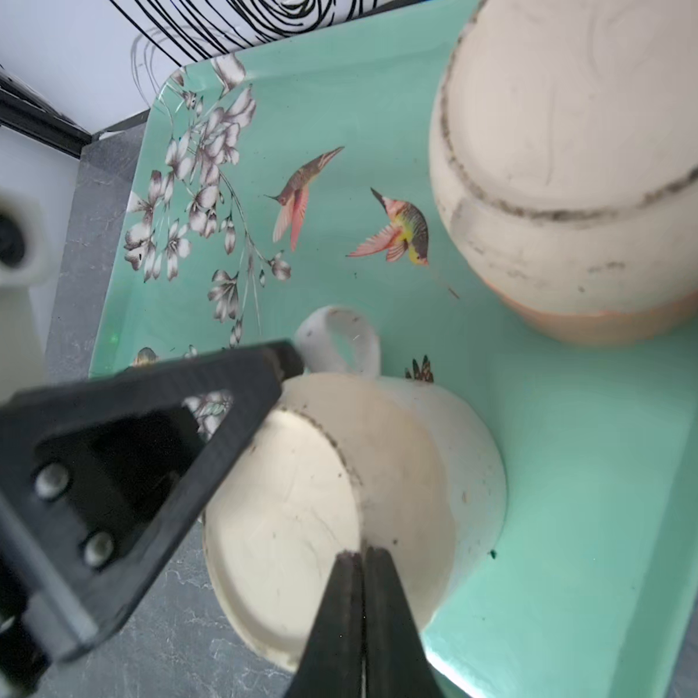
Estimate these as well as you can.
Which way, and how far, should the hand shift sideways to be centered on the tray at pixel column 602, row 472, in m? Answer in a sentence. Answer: The left/right gap between the gripper fingers and the tray at pixel column 602, row 472 measures 0.092 m to the right.
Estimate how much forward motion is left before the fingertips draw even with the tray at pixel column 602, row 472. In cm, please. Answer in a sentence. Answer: In the pointing direction, the distance still to close between the jaws and the tray at pixel column 602, row 472 is 5.3 cm.
